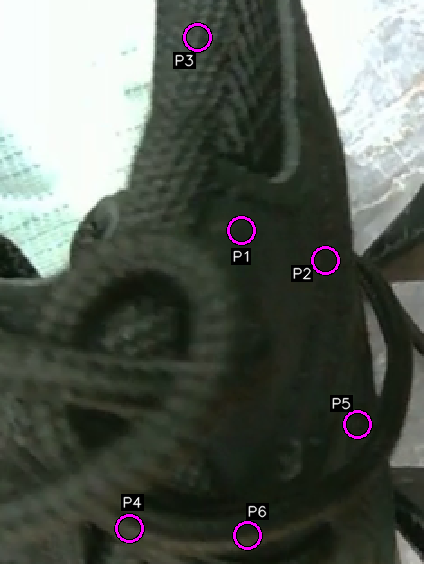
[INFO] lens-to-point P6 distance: 6.6 cm
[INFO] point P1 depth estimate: 6.4 cm
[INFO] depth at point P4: 6.4 cm
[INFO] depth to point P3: 6.4 cm
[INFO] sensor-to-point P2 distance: 7.2 cm
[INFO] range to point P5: 7.9 cm
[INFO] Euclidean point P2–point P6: 2.9 cm
